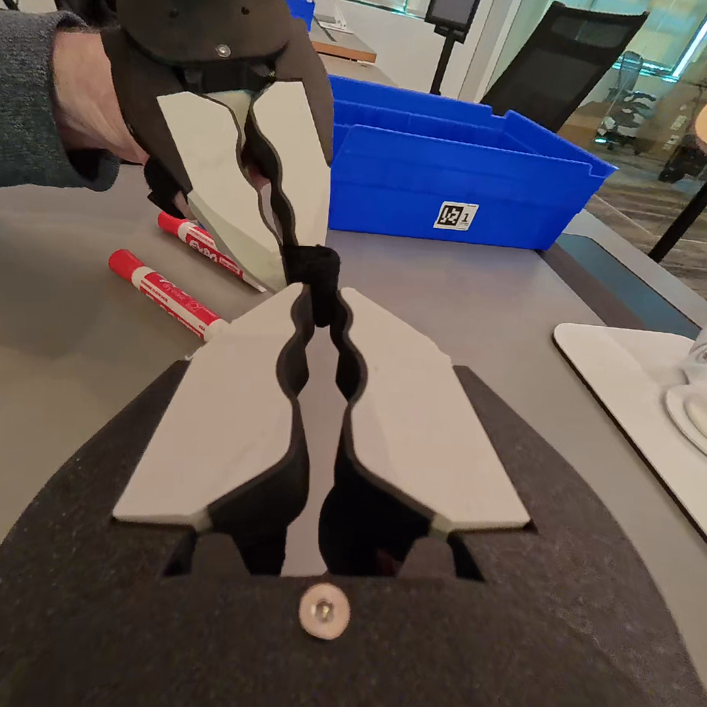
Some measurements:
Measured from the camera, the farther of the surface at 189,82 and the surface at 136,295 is the surface at 136,295.
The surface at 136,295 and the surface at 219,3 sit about 7.1 in from each other.
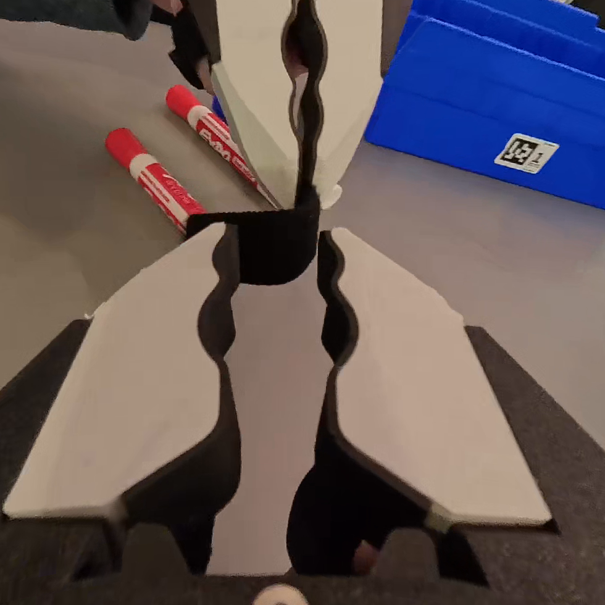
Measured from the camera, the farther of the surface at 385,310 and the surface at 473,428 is the surface at 385,310.
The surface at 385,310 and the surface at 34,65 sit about 13.4 in from each other.
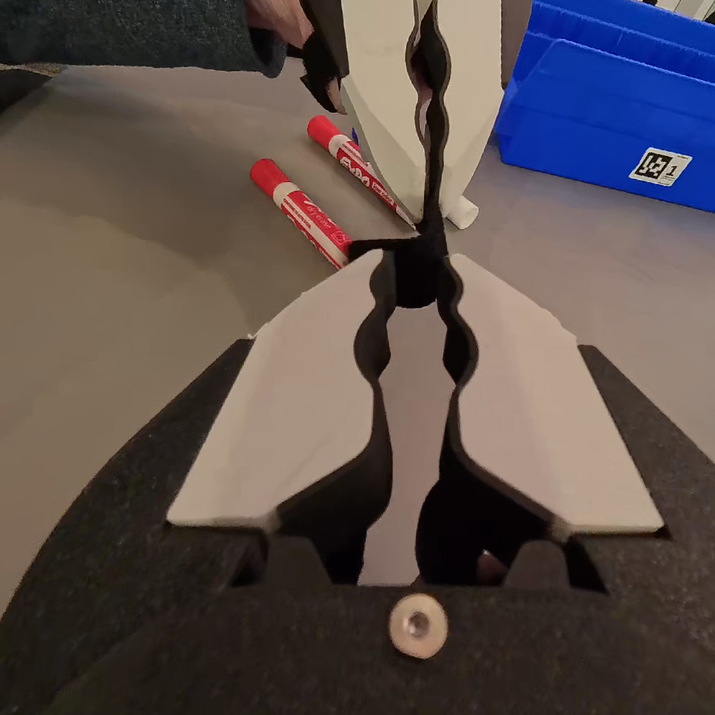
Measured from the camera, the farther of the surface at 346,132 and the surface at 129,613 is the surface at 346,132.
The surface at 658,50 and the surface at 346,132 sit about 14.6 in from each other.
